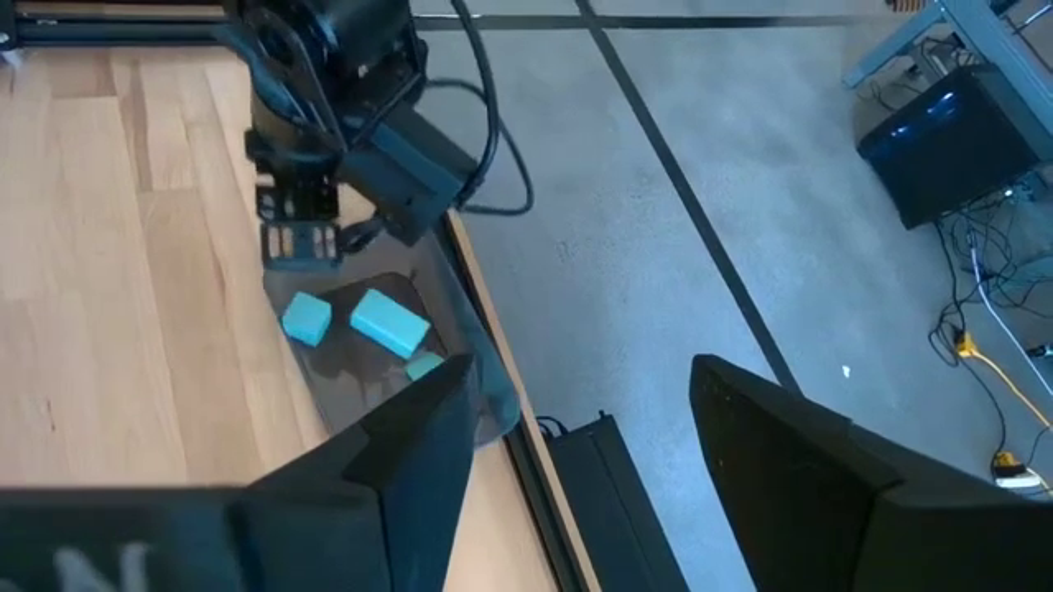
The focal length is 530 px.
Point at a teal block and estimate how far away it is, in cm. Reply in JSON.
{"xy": [382, 319], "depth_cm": 46.1}
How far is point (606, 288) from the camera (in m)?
1.61
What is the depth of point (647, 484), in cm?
139.7
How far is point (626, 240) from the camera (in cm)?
170.7
